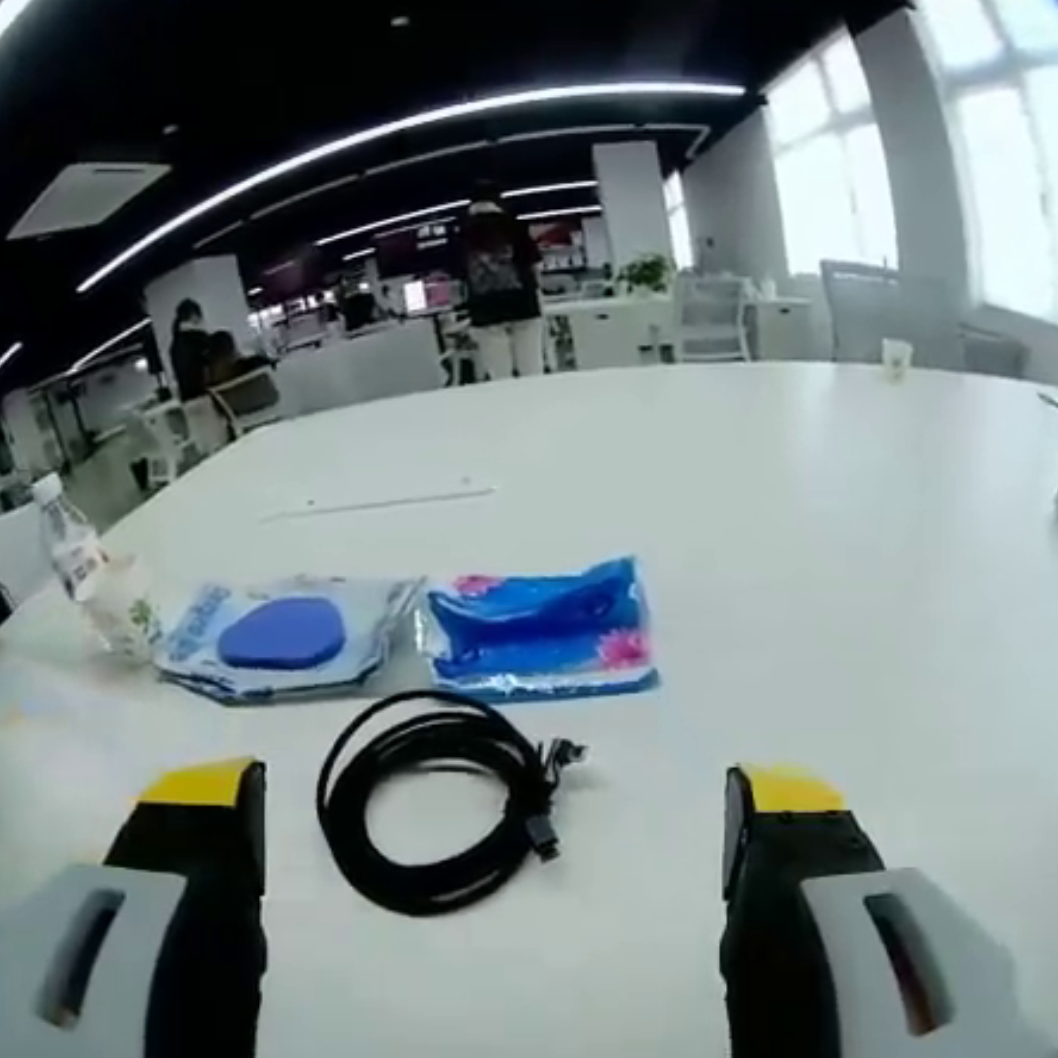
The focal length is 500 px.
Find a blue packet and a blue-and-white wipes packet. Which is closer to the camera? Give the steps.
Blue packet: pixel (506, 637), depth ≈ 29.7 cm
Blue-and-white wipes packet: pixel (368, 604), depth ≈ 35.7 cm
Compare the depths: 29.7 < 35.7
Closer: blue packet
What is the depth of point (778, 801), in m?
0.078
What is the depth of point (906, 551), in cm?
29.8
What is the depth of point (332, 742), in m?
0.262
